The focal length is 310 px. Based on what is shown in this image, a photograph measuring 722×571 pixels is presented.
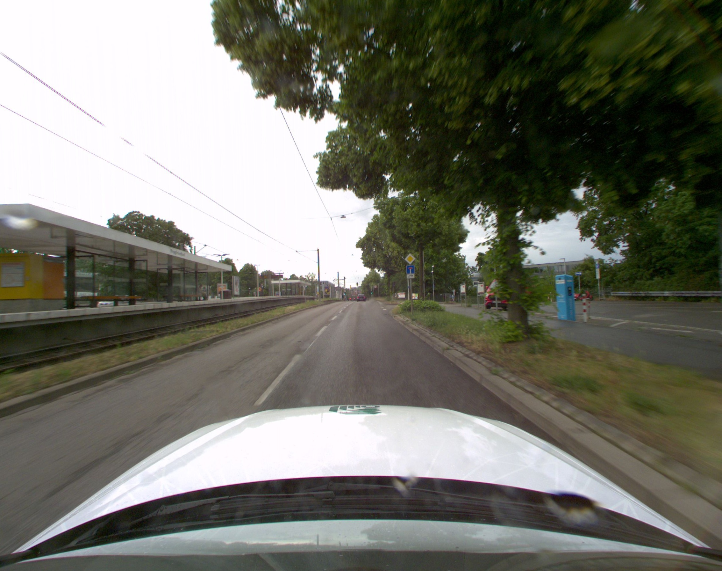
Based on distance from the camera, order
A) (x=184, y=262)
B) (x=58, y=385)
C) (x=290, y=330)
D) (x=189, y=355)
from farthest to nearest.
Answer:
(x=184, y=262) > (x=290, y=330) > (x=189, y=355) > (x=58, y=385)

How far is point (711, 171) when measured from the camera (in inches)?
232

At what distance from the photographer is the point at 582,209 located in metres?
8.48

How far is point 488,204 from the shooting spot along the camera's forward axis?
7187mm

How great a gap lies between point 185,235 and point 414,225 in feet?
167

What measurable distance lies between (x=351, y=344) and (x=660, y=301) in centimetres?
2555

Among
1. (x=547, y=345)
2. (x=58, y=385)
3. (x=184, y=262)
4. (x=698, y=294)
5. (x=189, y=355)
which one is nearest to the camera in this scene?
(x=58, y=385)

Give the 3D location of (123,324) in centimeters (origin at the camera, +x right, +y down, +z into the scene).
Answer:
(-997, 162, 1260)

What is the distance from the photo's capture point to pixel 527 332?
6.81 meters

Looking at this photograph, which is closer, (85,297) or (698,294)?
(85,297)

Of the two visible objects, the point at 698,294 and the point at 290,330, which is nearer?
the point at 290,330

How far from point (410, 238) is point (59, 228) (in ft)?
48.9

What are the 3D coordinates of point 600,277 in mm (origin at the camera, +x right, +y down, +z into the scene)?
(21861, -725, 29077)

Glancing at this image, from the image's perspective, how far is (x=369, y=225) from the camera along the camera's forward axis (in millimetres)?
38915

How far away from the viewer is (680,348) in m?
6.47

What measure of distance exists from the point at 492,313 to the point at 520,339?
849 mm

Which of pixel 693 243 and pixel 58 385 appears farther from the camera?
pixel 693 243

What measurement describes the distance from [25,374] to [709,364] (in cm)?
1166

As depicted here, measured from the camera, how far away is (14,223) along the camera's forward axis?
8809 millimetres

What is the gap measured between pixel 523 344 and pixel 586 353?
3.26 feet

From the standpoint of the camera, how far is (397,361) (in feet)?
21.1

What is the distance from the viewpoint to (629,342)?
719cm

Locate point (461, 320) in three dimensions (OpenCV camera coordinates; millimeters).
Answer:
(3870, 1338, 12130)
